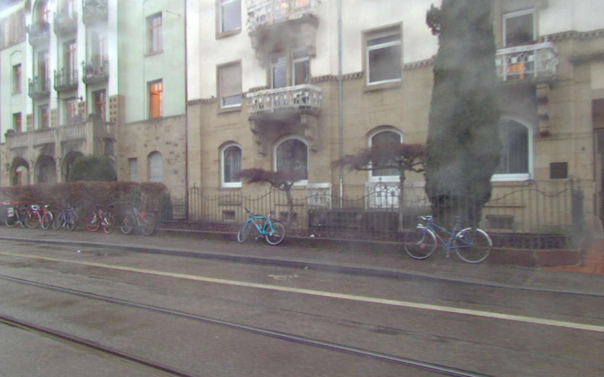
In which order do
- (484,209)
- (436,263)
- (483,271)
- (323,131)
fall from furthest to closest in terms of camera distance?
(323,131) > (484,209) > (436,263) > (483,271)

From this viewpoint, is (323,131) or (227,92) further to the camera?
(227,92)

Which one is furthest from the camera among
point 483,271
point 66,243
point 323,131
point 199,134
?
point 199,134

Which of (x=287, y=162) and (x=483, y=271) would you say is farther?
(x=287, y=162)

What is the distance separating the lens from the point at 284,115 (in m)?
18.4

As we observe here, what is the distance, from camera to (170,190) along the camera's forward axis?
77.5ft

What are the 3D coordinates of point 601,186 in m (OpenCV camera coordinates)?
(8.74, -0.06, 15.20)

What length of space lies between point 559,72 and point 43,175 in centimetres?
2898

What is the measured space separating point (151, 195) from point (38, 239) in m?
5.60

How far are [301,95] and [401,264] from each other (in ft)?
30.9

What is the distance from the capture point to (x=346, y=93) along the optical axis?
61.2ft

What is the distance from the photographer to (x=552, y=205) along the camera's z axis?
1479cm

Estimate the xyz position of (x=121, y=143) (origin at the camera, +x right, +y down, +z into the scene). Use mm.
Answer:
(-9969, -2429, 25269)

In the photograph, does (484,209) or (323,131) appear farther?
(323,131)

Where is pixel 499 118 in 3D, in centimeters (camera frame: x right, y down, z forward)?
(429, -151, 1105)

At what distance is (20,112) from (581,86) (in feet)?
108

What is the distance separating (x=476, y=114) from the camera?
1094 cm

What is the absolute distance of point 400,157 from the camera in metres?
13.2

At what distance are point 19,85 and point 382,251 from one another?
104 ft

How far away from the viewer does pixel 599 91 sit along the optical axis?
1433 cm

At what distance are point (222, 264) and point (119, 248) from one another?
3942 mm

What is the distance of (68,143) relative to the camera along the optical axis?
2480 centimetres

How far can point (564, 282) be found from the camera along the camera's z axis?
8.81 meters
